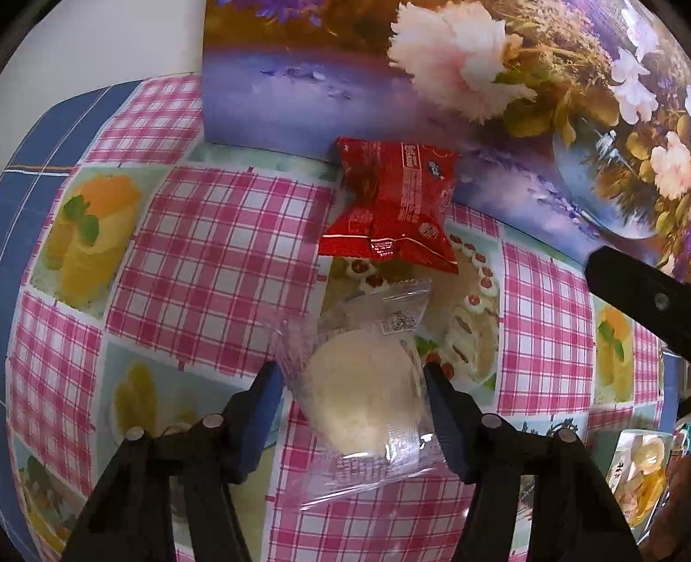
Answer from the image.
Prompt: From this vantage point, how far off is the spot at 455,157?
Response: 139 mm

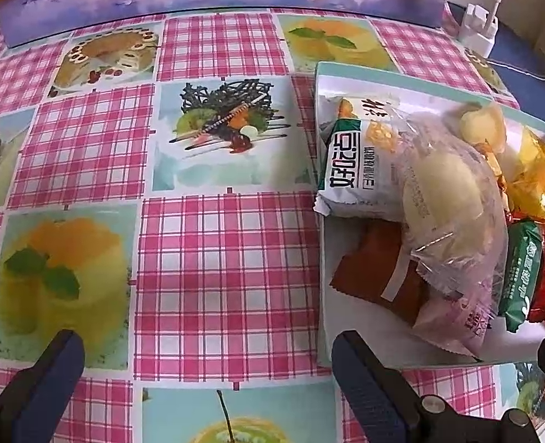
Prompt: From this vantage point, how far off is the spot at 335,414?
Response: 176 mm

